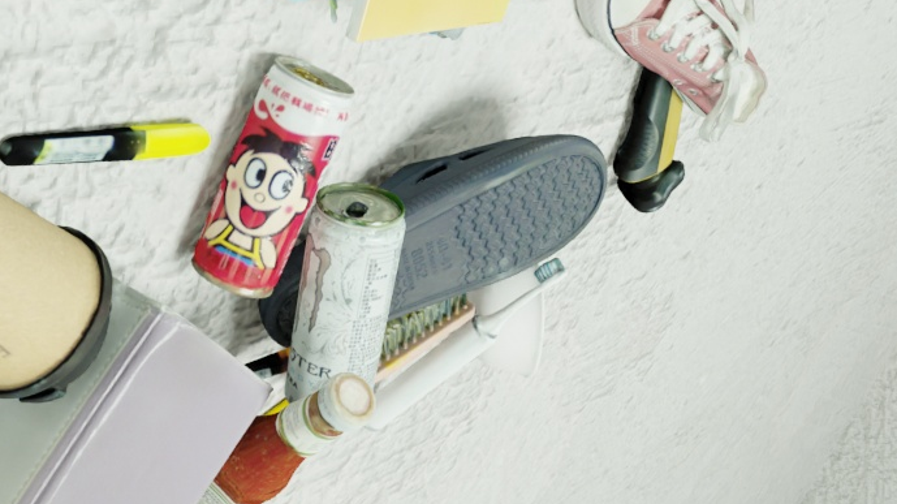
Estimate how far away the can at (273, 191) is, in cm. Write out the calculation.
Edges: (318, 67), (223, 288)
Physical span parallel to the image plane ≈ 14.0 cm
Span in pixels = √((318 − 223)² + (288 − 67)²) = 241 px
Focal length ≈ 1190 px
Depth = focal length × physical span ÷ span in pixels = 1190 × 14.0 ÷ 241 = 69.1 cm
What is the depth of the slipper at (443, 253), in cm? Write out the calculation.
Edges: (259, 301), (606, 178)
Physical span parallel to the image plane ≈ 25.5 cm
Span in pixels = √((606 − 259)² + (301 − 178)²) = 368 px
Depth = focal length × physical span ÷ span in pixels = 1190 × 25.5 ÷ 368 = 82.5 cm
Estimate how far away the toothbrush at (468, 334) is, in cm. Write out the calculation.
Edges: (367, 425), (563, 264)
Physical span parallel to the image plane ≈ 19.7 cm
Span in pixels = √((563 − 367)² + (425 − 264)²) = 254 px
Depth = focal length × physical span ÷ span in pixels = 1190 × 19.7 ÷ 254 = 92.3 cm
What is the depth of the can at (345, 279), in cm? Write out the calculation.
Edges: (341, 183), (311, 395)
Physical span parallel to the image plane ≈ 13.4 cm
Span in pixels = √((341 − 311)² + (395 − 183)²) = 214 px
Depth = focal length × physical span ÷ span in pixels = 1190 × 13.4 ÷ 214 = 74.5 cm
